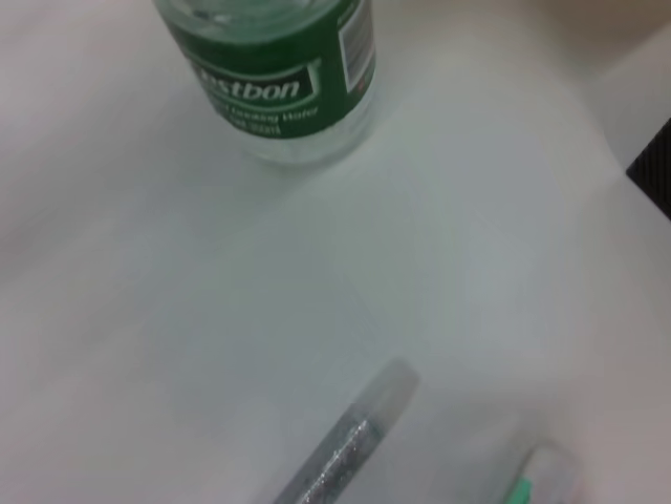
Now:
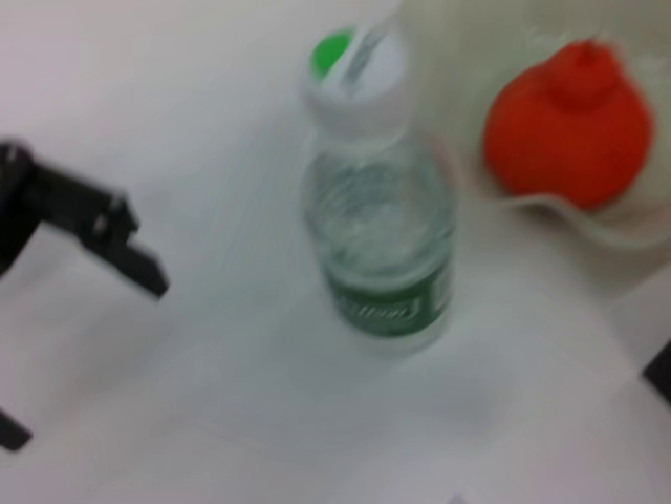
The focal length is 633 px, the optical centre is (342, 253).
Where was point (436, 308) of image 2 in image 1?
[349, 89]
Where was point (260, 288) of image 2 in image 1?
[110, 90]
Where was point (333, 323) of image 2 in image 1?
[216, 133]
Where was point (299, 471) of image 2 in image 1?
[174, 330]
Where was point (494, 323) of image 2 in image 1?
[435, 119]
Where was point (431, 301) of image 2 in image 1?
[339, 74]
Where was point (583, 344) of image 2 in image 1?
[554, 138]
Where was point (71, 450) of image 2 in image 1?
out of view
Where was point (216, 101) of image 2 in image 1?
out of view
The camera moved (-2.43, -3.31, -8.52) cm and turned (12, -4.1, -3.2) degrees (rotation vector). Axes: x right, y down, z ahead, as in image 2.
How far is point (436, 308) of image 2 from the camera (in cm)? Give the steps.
Match in image 1: (349, 89)
Lens distortion: small
Without the rotation = (349, 89) rotated by (-12, 4.1, 3.2) degrees = (399, 227)
Disparity in y = 227 - 308 = -81 px
Pixels from centre = 227 - 253 = -26 px
Depth = (focal length * move down - pixels from centre * move ahead) / disparity = (633 * (-3.31) - (-26) * (-8.52)) / (-81) = (-2095.23 - 221.52) / (-81) = -2316.75 / (-81) = 28.6 cm
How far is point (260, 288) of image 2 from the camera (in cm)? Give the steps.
Match in image 1: (110, 90)
Lens distortion: small
Without the rotation = (110, 90) rotated by (-12, 4.1, 3.2) degrees = (172, 217)
Disparity in x = 172 - 260 = -88 px
Pixels from centre = 172 - 342 = -170 px
Depth = (focal length * move right - pixels from centre * move ahead) / disparity = (633 * (-2.43) - (-170) * (-8.52)) / (-88) = (-1538.19 - 1448.4) / (-88) = -2986.59 / (-88) = 33.9 cm
